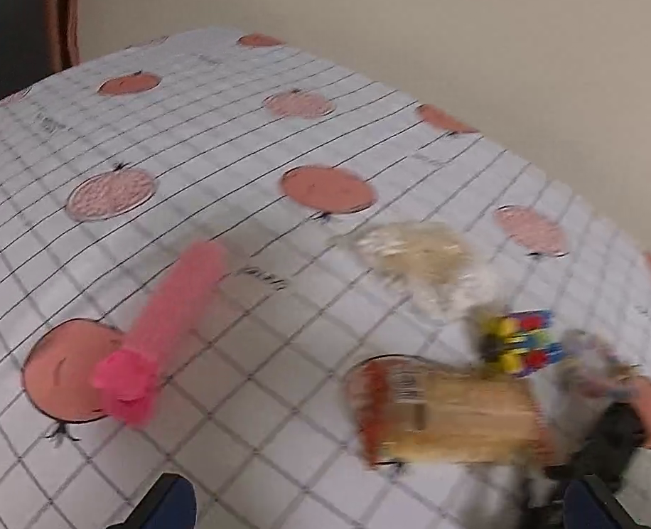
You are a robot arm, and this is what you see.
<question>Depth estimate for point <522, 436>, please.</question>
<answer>19.0 cm</answer>
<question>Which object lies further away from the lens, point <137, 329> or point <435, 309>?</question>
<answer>point <435, 309></answer>
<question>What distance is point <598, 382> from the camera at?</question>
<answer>24.8 cm</answer>
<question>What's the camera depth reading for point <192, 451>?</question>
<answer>18.4 cm</answer>
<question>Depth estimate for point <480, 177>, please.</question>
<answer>39.6 cm</answer>
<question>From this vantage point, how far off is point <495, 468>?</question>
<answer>19.7 cm</answer>
